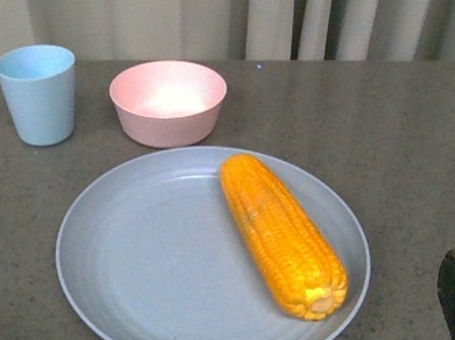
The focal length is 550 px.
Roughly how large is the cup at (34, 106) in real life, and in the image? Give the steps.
Real span ≈ 10.2 cm
Edge pixels: (34, 45), (34, 145)
Span in pixels = 145 − 45 = 100 px
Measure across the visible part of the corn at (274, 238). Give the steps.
Real span ≈ 4.7 cm
Edge pixels: (252, 254), (307, 217)
Span in pixels = √((307 − 252)² + (254 − 217)²) = 66 px
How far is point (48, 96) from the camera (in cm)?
51.0
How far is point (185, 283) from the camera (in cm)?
39.1
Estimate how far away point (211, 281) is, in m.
0.392
